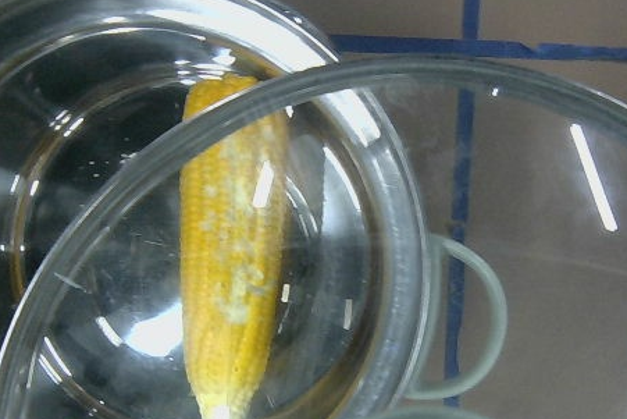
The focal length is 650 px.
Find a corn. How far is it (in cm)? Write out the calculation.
Location: (231, 184)
Opposite edges: (180, 272), (278, 274)
Size in pixels = √((278 - 180)² + (274 - 272)²) = 98 px
Real size ≈ 4.0 cm
Depth = focal length · real size / size in pixels = 650 · 4.0 / 98 = 26.5 cm
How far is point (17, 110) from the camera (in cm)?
28.3
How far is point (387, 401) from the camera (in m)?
0.293
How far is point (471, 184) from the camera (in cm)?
37.7
